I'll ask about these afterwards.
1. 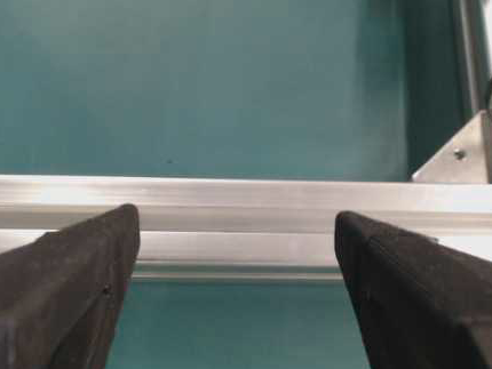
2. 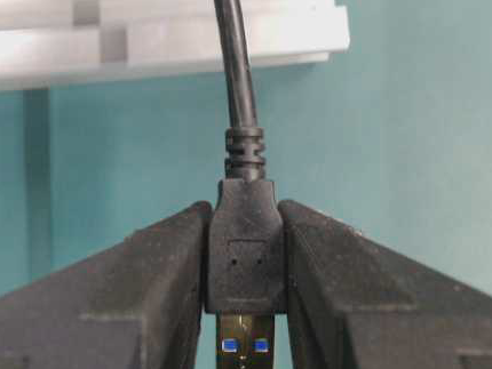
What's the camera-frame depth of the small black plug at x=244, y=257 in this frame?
5.0 inches
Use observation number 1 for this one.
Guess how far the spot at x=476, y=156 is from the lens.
10.2 inches
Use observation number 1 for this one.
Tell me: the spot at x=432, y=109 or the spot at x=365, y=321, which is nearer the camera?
The spot at x=365, y=321
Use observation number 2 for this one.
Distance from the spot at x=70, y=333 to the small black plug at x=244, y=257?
2.2 inches
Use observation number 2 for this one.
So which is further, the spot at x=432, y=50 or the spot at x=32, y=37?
The spot at x=432, y=50
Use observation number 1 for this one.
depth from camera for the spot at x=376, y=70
11.6 inches
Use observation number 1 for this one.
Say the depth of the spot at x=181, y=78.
11.3 inches
